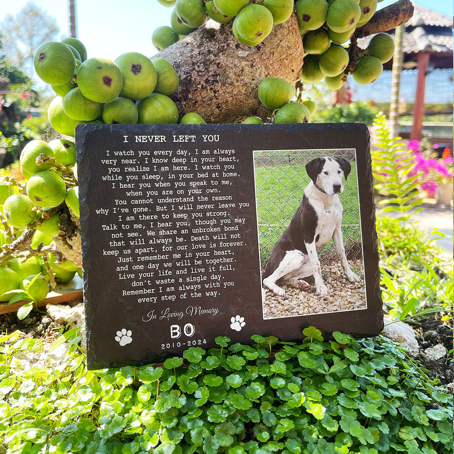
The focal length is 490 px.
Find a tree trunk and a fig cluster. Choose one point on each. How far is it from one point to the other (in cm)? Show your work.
Tree trunk: pixel (232, 69), depth ≈ 50.3 cm
Fig cluster: pixel (106, 87), depth ≈ 42.3 cm
Offset across the image ≈ 11.6 cm
Depth offset = 50.3 - 42.3 = 8.0 cm
Distance = sqrt(offset across the image^2 + depth offset^2) = sqrt(11.6^2 + 8.0^2) = 14.1 cm
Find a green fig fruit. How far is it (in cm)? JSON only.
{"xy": [136, 75], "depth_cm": 43.8}
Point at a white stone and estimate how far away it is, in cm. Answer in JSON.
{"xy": [401, 335], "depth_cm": 51.9}
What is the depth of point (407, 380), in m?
0.430
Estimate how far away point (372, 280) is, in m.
0.468
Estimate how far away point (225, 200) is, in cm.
44.1
